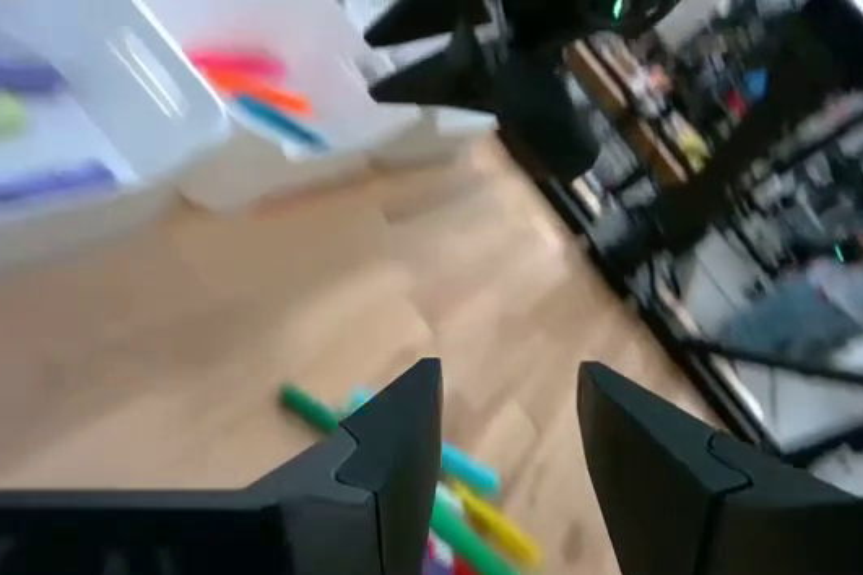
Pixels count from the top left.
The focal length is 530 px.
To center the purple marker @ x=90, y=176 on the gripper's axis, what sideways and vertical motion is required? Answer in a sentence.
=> To center the purple marker @ x=90, y=176 on the tool axis, the gripper moves 8.4 in to the left and 0.8 in up.
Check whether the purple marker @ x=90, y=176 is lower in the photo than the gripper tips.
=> No.
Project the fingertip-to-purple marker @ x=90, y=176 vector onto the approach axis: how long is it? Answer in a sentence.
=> The axial distance from the jaws to the purple marker @ x=90, y=176 is 7.3 in.
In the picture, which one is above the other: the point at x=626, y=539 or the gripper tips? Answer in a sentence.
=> In the picture, the gripper tips are above the point at x=626, y=539.
